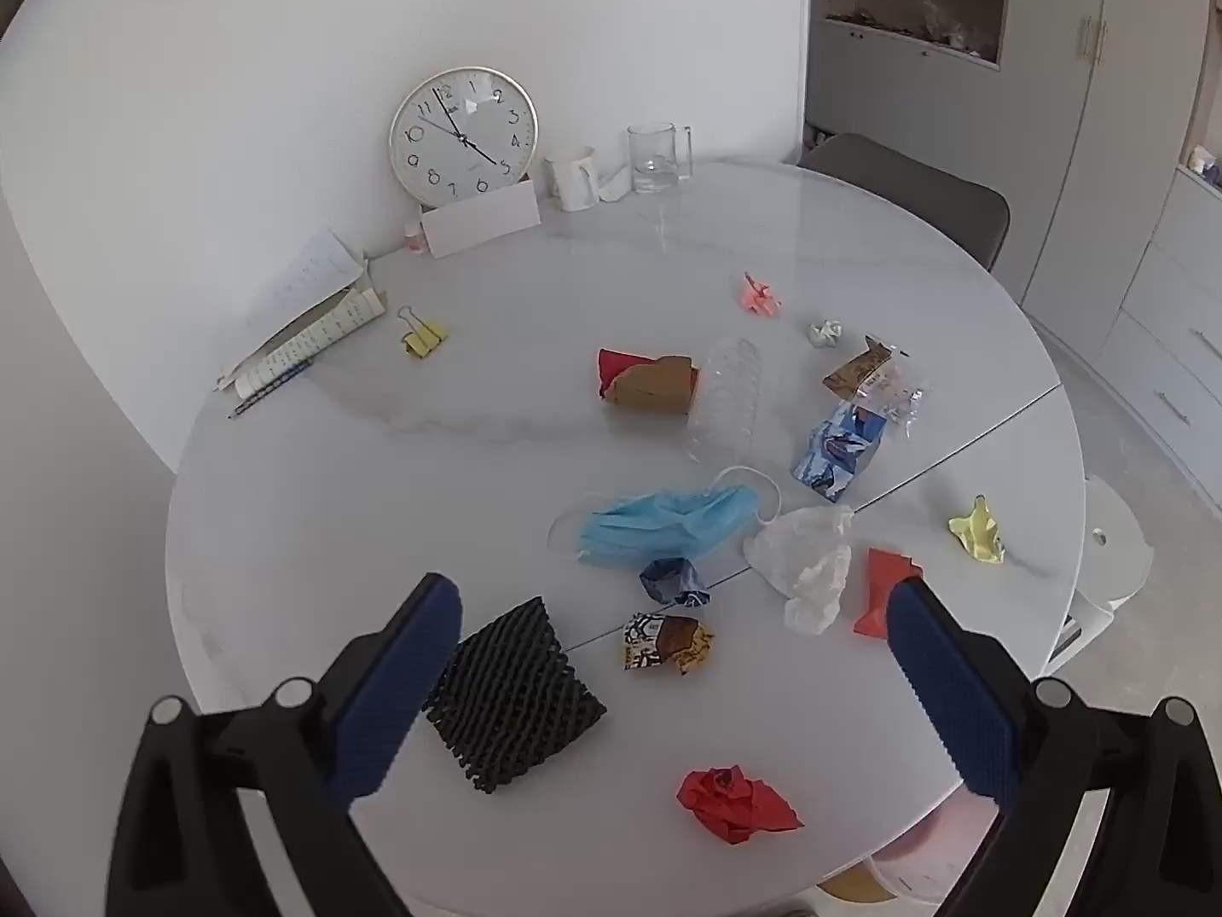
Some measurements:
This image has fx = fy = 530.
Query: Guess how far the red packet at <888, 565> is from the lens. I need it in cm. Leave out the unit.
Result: 38.0
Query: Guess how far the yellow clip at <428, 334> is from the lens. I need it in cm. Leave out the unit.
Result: 60.0
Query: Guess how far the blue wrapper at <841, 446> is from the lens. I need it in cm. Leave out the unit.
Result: 42.6
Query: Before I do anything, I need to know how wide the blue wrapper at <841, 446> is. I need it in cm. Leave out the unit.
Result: 5.3
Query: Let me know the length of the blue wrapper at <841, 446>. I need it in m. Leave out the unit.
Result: 0.087
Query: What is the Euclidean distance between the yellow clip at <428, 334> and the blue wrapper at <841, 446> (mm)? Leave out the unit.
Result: 499
